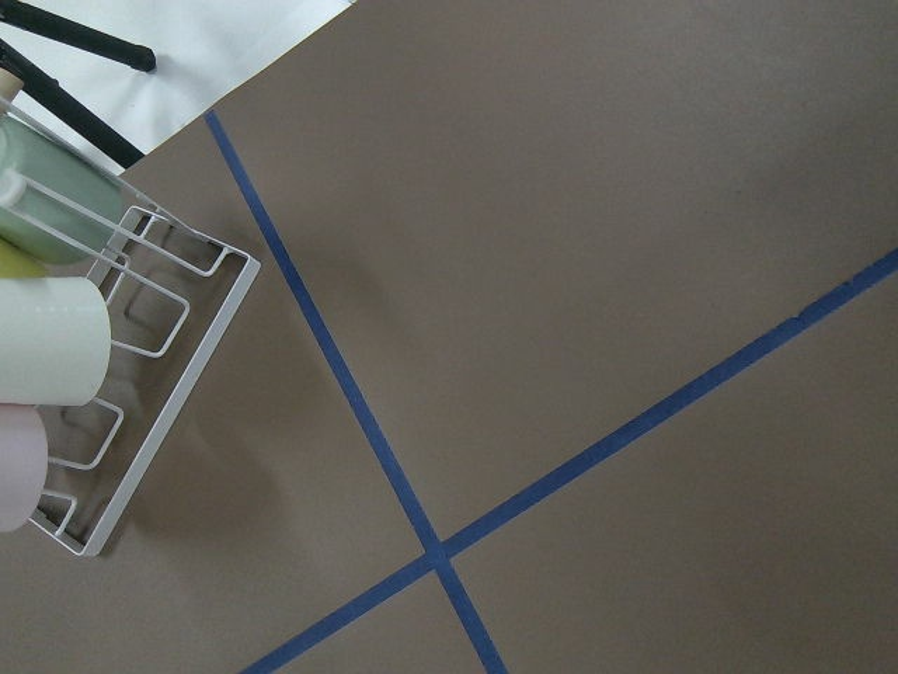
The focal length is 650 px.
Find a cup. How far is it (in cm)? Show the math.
Position in the image: (54, 319)
Opposite edges: (55, 278), (55, 403)
Apparent size = 403 - 278 = 125 px
Actual size: about 6.9 cm
Distance from the camera = focal length * actual size / apparent size = 650 * 6.9 / 125 = 35.9 cm
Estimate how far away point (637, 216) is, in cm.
39.3
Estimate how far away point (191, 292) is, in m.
0.47
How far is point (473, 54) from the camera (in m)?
0.47
